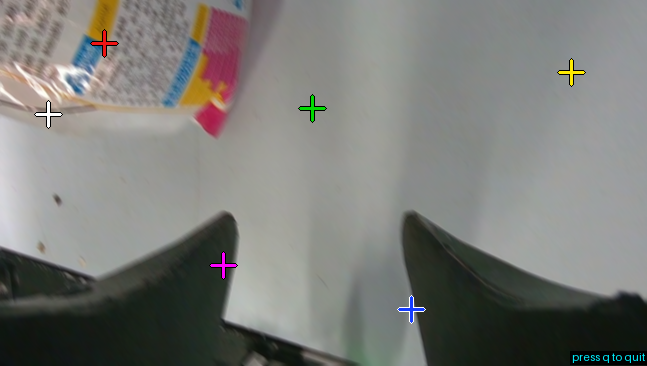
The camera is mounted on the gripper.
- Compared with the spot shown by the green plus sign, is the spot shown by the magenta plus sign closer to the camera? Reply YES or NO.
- YES
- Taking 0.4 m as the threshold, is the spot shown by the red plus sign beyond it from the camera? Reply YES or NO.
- NO
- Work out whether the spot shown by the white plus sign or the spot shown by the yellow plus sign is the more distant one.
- Looks like the spot shown by the yellow plus sign.
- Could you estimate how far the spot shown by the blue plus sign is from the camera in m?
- The camera is 0.340 m from the spot shown by the blue plus sign.
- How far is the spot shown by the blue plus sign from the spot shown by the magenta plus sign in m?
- Close to 0.255 m.
